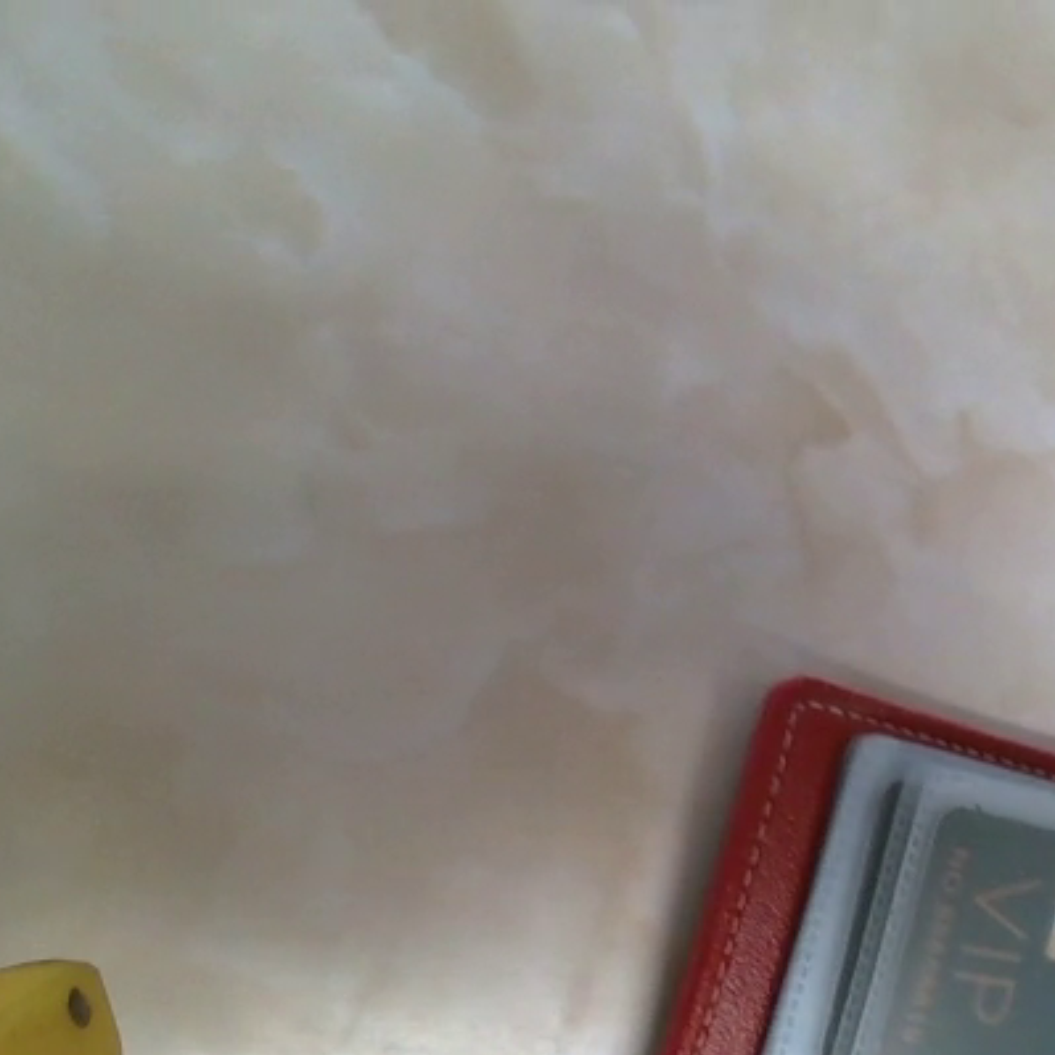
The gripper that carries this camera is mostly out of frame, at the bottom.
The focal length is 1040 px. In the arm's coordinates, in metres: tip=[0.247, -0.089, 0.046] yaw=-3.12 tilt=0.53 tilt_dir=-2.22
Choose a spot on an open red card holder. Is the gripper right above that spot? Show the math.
Open red card holder: at (720, 953)
Where the gripper would land: (529, 909)
Error right in the image ≈ 0.024 m
Error up in the image ≈ -0.007 m
Image right, in the arm's axes = (cos(yaw), sin(yaw)) = (cos(-3.12), sin(-3.12)) = (-1.000, -0.022)
Image up, in the arm's axes = (-sin(yaw), cos(yaw)) = (0.022, -1.000)
Move = error right × image right + error up × image up = 0.024 × (-1.000, -0.022) + (-0.007) × (0.022, -1.000) = (-0.024, 0.006) m
New position = tip + move = (0.247, -0.089) + (-0.024, 0.006) = (0.223, -0.083) m
Distance to move = √((-0.024)² + 0.006²) = 0.025 m
Lined up (within 0.02 m)? 0.025 ≥ 0.02, so no
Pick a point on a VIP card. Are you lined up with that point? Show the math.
VIP card: at (1037, 1019)
Where the gripper would land: (529, 909)
Error right in the image ≈ 0.071 m
Error up in the image ≈ -0.021 m
Image right, in the arm's axes = (cos(yaw), sin(yaw)) = (cos(-3.12), sin(-3.12)) = (-1.000, -0.022)
Image up, in the arm's axes = (-sin(yaw), cos(yaw)) = (0.022, -1.000)
Move = error right × image right + error up × image up = 0.071 × (-1.000, -0.022) + (-0.021) × (0.022, -1.000) = (-0.071, 0.019) m
New position = tip + move = (0.247, -0.089) + (-0.071, 0.019) = (0.176, -0.070) m
Distance to move = √((-0.071)² + 0.019²) = 0.073 m
Lined up (within 0.02 m)? 0.073 ≥ 0.02, so no
